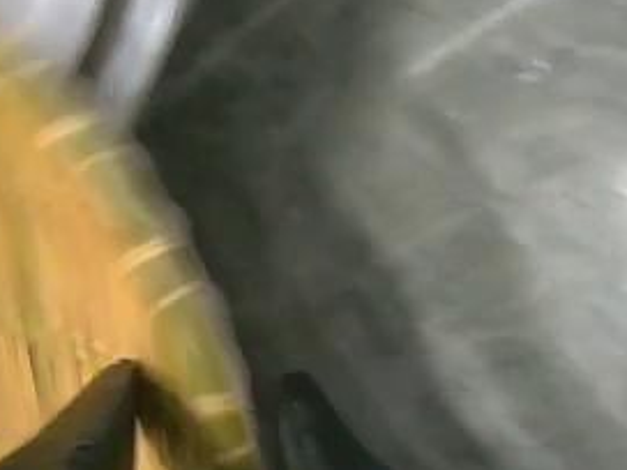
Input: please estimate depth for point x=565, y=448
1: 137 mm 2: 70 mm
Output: 1
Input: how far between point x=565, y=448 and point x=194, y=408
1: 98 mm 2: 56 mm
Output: 2
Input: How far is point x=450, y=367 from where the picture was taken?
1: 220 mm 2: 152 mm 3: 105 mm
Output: 2
